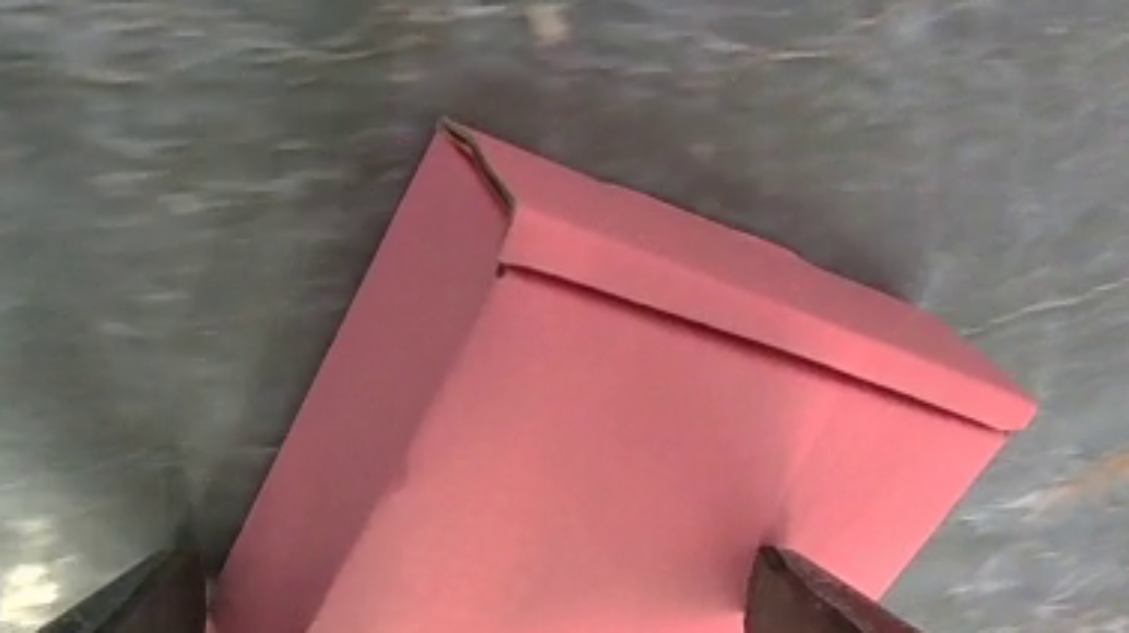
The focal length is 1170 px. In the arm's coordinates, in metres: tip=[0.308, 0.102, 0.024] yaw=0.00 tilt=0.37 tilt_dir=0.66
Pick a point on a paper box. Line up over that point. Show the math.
Paper box: pixel (583, 491)
Where the gripper would land: (469, 574)
Offset right in the picture ≈ 0.010 m
Offset up in the picture ≈ 0.020 m
Picture right, in the arm's axes = (cos(yaw), sin(yaw)) = (cos(0.00), sin(0.00)) = (1.000, 0.000)
Picture up, in the arm's axes = (-sin(yaw), cos(yaw)) = (0.000, 1.000)
Move = offset right · picture right + offset up · picture up = 0.010 · (1.000, 0.000) + 0.020 · (0.000, 1.000) = (0.010, 0.020) m
New position = tip + move = (0.308, 0.102) + (0.010, 0.020) = (0.318, 0.122) m
Length of the move = √(0.010² + 0.020²) = 0.022 m
Lined up before moving (within 0.02 m)? 0.022 ≥ 0.02, so no
